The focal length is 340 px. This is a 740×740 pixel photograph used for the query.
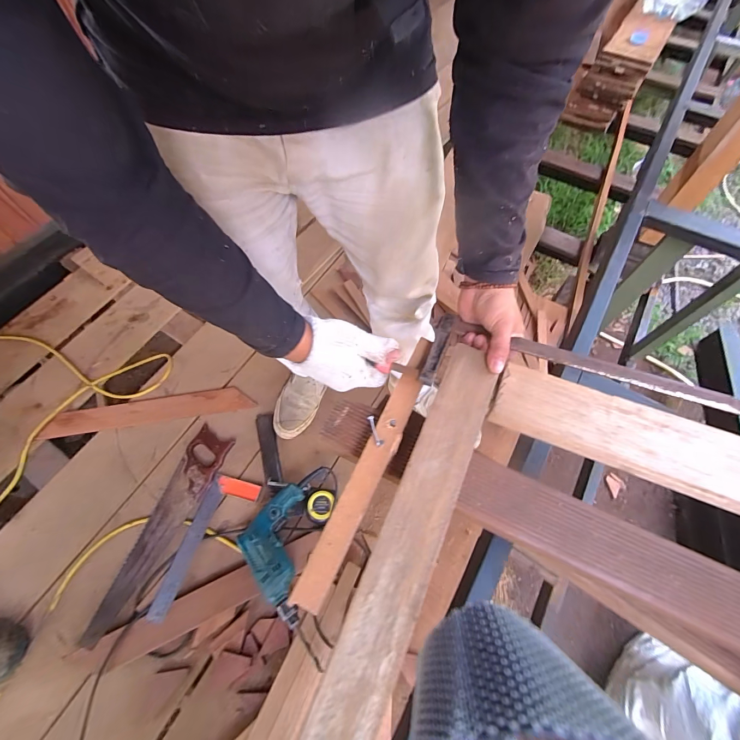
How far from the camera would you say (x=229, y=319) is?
35.5cm

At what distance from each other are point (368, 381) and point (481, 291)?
18.0 centimetres

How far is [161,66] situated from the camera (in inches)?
13.47

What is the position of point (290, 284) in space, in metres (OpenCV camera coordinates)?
(-0.127, -0.137, 0.541)

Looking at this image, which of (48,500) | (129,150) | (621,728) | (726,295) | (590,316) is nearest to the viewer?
(129,150)

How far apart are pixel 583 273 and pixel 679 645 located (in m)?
1.081

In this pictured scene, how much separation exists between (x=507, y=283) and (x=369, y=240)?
0.212 meters

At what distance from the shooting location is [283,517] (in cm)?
75.4

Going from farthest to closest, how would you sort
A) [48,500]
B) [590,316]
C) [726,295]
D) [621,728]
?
1. [621,728]
2. [48,500]
3. [726,295]
4. [590,316]

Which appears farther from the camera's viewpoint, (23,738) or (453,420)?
(23,738)

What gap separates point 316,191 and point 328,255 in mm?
700

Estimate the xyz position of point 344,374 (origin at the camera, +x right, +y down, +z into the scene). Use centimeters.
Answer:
(-3.1, 0.6, 40.7)

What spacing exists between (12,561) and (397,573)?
97.0cm

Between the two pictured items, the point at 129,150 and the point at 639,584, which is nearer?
the point at 129,150

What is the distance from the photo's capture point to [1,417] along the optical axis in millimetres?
920

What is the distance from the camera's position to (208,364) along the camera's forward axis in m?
1.013

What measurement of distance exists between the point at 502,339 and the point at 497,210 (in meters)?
0.145

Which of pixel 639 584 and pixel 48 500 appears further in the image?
pixel 48 500

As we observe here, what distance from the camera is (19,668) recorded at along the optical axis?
67.1 cm

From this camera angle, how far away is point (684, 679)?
0.921 metres

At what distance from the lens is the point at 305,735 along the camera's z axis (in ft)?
0.925

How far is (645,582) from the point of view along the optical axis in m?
0.349

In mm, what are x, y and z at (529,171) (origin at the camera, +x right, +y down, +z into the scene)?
(170, -211, 362)
